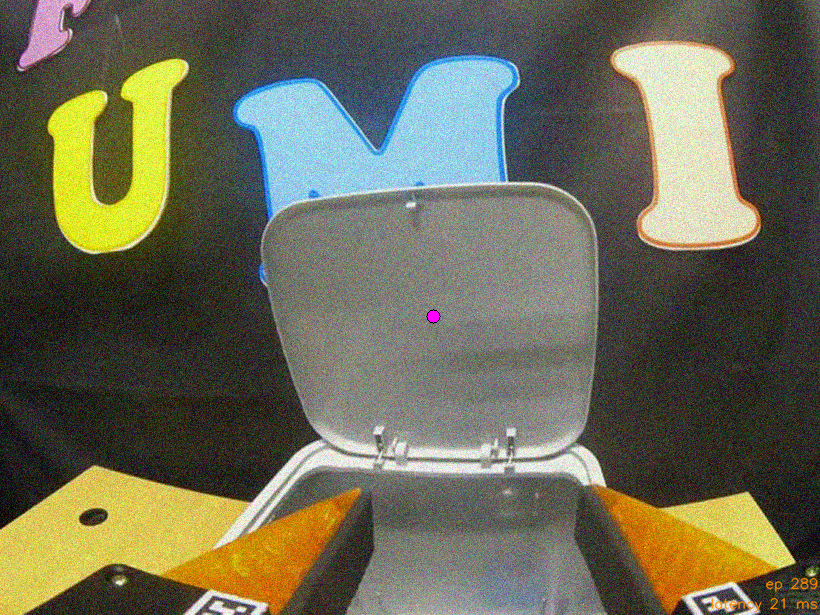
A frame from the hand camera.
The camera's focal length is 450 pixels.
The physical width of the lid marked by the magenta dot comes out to 196 mm.
